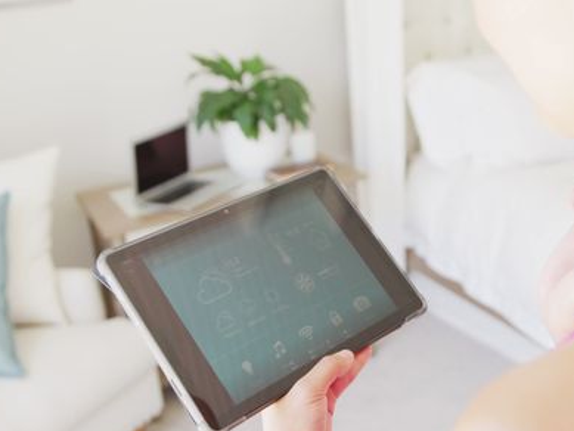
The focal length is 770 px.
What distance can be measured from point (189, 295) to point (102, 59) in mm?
1826

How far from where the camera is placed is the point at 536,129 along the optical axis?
230cm

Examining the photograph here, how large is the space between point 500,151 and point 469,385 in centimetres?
71

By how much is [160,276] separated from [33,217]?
1.34 m

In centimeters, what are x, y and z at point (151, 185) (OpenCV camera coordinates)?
(-40, -9, 227)

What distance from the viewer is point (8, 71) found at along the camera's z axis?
234 centimetres

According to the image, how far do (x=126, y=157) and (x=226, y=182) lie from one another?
413 mm

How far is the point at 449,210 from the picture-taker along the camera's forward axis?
2.39 m

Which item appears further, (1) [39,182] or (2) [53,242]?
(2) [53,242]

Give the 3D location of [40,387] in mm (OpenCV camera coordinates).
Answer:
(-557, 389, 1749)

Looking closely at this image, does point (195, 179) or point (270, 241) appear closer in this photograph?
point (270, 241)

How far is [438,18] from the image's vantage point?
266cm

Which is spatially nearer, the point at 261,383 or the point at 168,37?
the point at 261,383

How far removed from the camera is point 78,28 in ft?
7.88

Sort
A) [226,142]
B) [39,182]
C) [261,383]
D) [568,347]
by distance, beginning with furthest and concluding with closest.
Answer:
[226,142], [39,182], [261,383], [568,347]

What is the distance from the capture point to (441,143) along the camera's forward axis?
2.43m

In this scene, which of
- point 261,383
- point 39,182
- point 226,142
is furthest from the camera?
point 226,142

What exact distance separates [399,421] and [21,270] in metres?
1.10

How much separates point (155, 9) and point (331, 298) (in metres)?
1.88

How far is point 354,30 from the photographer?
2.60m

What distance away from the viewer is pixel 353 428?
212cm

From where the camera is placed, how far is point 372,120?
2.60 m

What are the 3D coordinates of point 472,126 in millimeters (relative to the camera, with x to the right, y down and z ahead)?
(576, -277, 2358)
